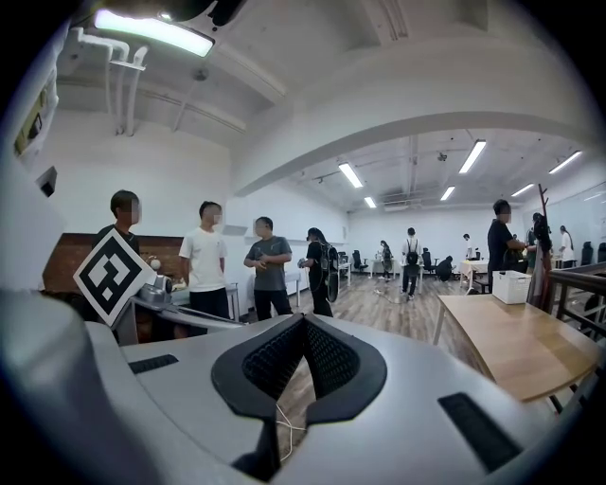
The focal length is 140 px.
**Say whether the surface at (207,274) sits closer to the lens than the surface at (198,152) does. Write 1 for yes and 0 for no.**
1

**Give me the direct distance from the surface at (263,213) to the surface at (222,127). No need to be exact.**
Looks like 1.7 m.

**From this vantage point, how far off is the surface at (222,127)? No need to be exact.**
The depth is 1.6 m.

